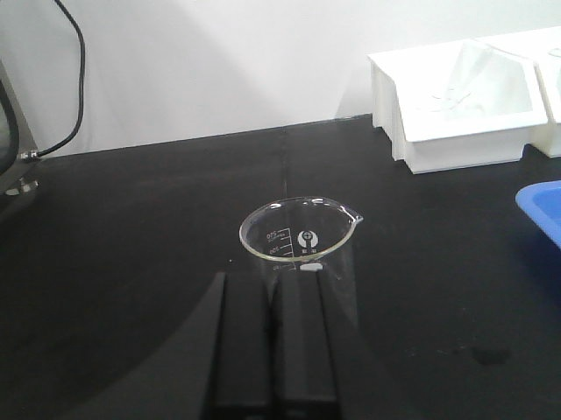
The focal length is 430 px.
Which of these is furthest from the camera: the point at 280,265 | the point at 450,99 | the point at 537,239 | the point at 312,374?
the point at 450,99

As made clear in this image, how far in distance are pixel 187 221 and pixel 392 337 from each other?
0.936 ft

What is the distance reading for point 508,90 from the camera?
0.523 metres

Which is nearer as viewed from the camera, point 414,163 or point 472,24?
point 414,163

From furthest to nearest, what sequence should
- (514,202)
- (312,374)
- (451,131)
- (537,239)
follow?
1. (451,131)
2. (514,202)
3. (537,239)
4. (312,374)

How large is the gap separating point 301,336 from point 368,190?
44.9 centimetres

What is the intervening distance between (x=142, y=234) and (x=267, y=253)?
0.812ft

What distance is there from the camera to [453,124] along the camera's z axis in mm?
489

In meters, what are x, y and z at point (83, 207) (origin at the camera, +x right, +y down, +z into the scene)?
(-0.256, 0.020, 0.594)

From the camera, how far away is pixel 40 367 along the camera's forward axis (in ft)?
1.120

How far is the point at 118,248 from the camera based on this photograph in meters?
0.486

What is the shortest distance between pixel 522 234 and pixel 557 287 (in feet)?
0.245

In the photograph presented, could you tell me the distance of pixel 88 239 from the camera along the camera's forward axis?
0.515m

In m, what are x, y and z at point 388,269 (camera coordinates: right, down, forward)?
(0.104, 0.068, 0.383)

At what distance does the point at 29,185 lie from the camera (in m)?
0.687

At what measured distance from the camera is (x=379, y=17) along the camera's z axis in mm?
699

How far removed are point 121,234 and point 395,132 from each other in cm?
36.3

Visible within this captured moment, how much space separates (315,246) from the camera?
318 mm

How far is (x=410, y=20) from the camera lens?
2.299ft

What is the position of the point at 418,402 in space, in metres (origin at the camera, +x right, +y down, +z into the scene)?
(0.091, 0.129, 0.268)

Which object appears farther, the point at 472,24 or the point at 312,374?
the point at 472,24

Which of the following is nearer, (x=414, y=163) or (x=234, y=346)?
(x=234, y=346)

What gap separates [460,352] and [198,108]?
1.976 ft
